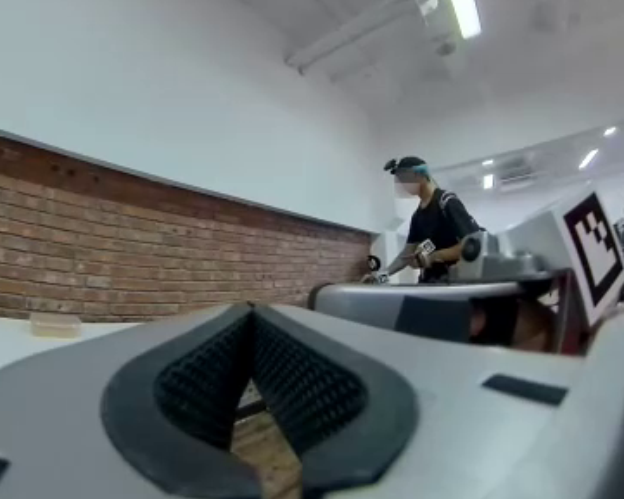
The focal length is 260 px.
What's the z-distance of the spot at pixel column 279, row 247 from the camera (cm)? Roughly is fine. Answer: Approximately 202 centimeters.
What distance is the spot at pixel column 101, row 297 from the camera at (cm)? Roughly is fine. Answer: 97 centimeters, roughly.
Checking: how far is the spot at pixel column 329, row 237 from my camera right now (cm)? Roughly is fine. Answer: That's 265 centimeters.
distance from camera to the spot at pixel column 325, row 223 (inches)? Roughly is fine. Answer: 102 inches, roughly.
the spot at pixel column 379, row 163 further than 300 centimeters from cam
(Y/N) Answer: Y.
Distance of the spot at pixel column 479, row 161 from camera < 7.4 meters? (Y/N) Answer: Y.
